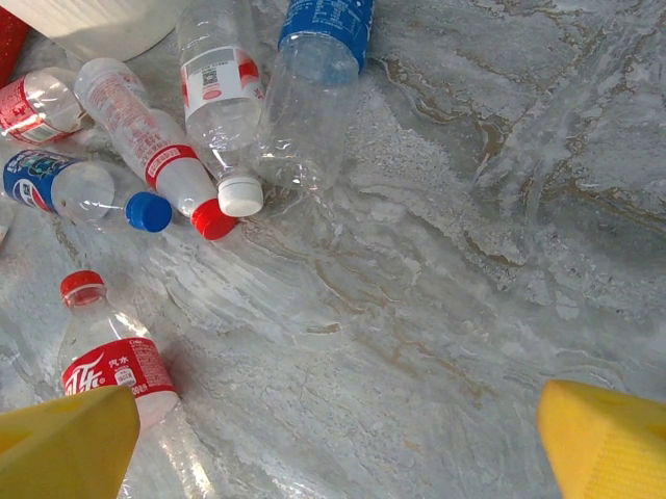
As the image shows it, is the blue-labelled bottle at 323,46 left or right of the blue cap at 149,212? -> Right.
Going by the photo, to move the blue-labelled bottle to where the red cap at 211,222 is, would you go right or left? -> Left.
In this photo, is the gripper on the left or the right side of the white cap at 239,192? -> Right.
